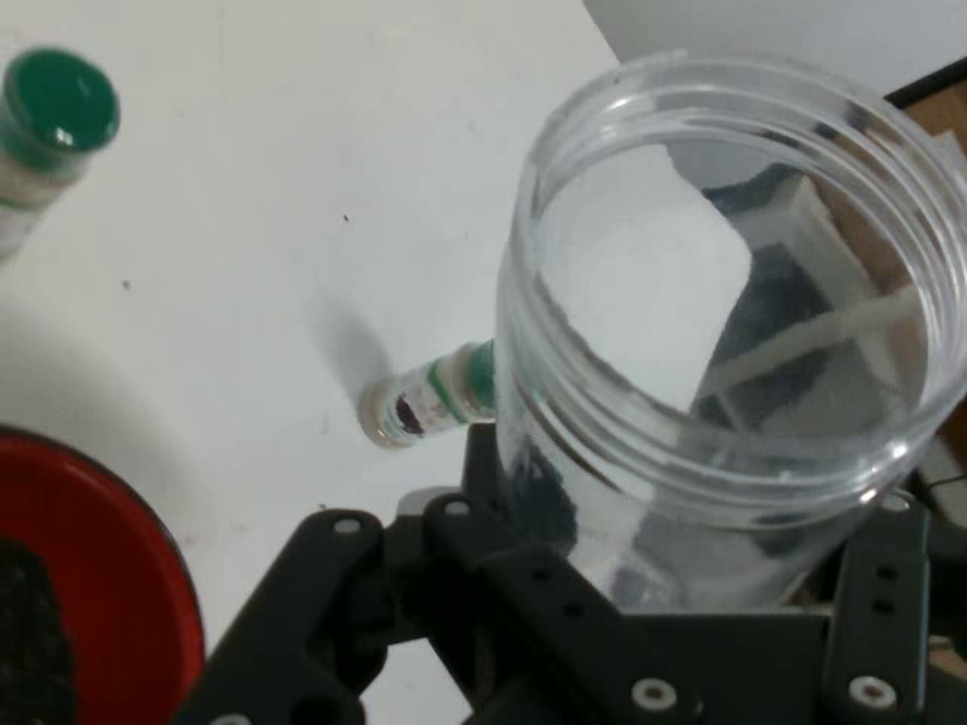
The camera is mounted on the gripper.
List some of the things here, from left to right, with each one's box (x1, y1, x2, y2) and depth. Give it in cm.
red bowl: [0, 430, 204, 725]; 33.1 cm
spice bottle: [0, 47, 119, 257]; 29.5 cm
spice bottle: [360, 341, 494, 447]; 42.8 cm

